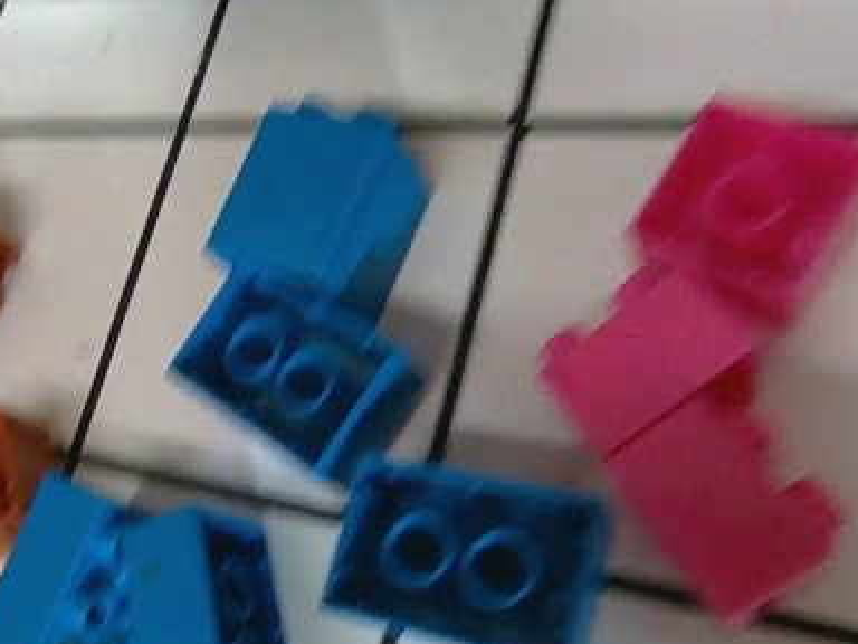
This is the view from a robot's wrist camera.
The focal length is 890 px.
Would the test x < width / 2 evaluate to true for the pink lego at 747,206?
no
In a horizontally flipped copy of this image, which side of the pink lego at 747,206 would the blue lego at 490,564 be on, left or right?
right
After turning the picture upside down, would the pink lego at 747,206 end up nearer the bottom edge than the blue lego at 490,564?
yes
